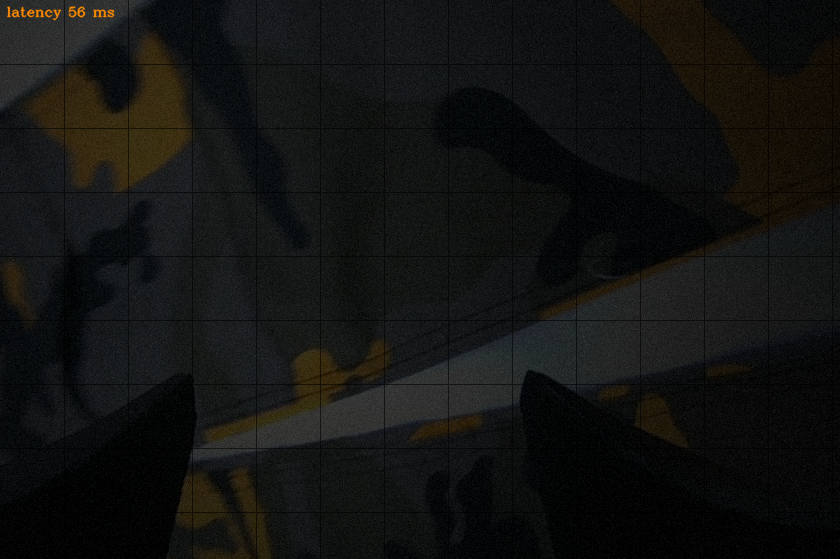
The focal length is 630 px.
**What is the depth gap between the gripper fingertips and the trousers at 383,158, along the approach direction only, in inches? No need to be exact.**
Around 5 in.

